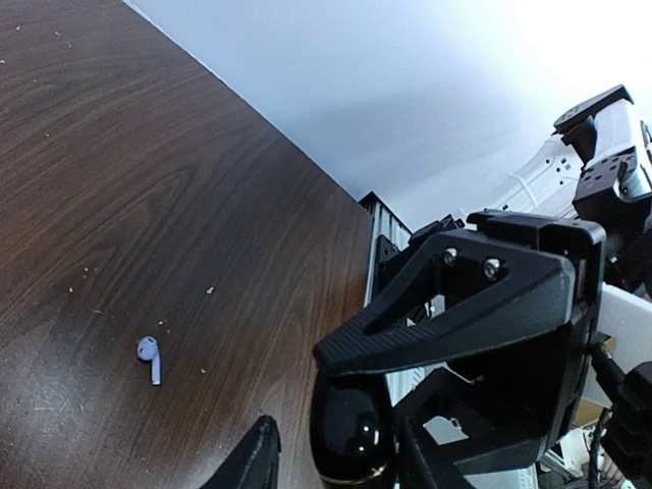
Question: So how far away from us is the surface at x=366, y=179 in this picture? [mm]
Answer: ~665 mm.

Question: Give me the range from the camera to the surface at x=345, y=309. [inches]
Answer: ~16.6 in.

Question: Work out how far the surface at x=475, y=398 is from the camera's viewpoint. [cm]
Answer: ~12.9 cm.

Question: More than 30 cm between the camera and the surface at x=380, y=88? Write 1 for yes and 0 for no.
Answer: 1

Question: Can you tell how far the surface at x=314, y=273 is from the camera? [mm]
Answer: ~417 mm.

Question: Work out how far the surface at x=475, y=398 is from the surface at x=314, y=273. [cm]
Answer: ~30.3 cm.

